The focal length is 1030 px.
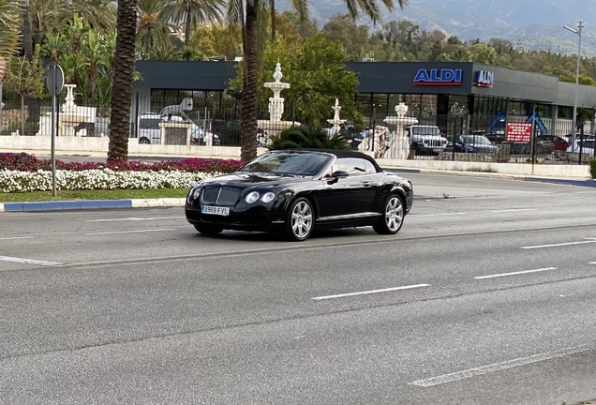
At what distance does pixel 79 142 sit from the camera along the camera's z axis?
4816cm

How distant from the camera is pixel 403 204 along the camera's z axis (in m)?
17.5

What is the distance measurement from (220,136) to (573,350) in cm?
4231

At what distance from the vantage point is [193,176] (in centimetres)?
2591

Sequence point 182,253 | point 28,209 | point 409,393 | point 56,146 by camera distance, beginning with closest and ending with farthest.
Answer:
point 409,393 → point 182,253 → point 28,209 → point 56,146

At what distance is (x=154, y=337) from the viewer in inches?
318

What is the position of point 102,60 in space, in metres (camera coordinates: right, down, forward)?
(-13.11, -9.53, 69.25)

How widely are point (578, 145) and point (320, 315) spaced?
42160 millimetres

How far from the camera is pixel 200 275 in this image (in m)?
11.5

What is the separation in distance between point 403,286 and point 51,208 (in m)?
11.0

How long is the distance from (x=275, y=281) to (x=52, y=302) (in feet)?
9.11

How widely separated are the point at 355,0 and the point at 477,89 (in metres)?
37.1

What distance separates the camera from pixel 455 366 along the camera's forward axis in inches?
298

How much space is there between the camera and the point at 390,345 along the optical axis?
8.20 meters

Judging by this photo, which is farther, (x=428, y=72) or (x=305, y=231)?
(x=428, y=72)

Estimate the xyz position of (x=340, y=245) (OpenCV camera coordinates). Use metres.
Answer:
(0.63, 0.63, 15.30)

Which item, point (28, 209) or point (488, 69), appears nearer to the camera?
point (28, 209)

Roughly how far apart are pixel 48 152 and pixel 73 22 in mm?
33114

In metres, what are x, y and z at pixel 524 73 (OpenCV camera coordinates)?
(16.67, -9.49, 76.00)

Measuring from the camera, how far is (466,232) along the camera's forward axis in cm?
1834

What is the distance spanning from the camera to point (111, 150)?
85.8 feet

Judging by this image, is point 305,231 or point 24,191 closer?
point 305,231

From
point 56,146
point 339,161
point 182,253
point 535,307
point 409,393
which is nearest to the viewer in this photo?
point 409,393
